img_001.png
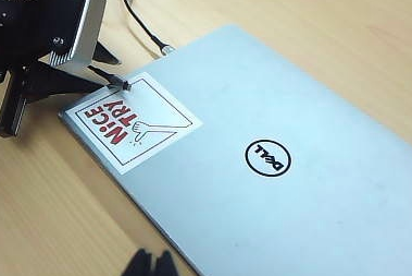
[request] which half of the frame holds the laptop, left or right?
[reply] Right.
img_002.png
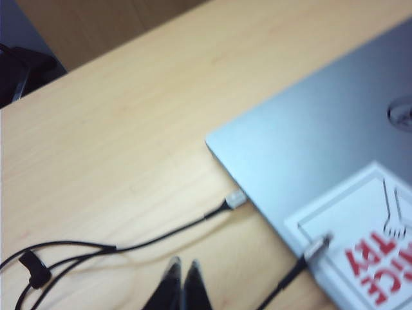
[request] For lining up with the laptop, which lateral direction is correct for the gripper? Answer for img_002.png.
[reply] Right.
